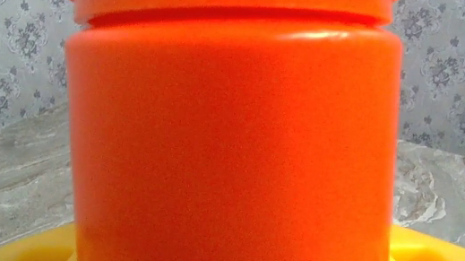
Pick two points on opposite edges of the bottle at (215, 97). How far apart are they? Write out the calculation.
Real size ≈ 5.0 cm
Endpoints: (70, 97), (398, 97)
Size in the image = 398 - 70 = 328 px
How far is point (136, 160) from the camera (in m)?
0.047
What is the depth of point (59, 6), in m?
0.525
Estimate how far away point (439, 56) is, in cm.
53.1
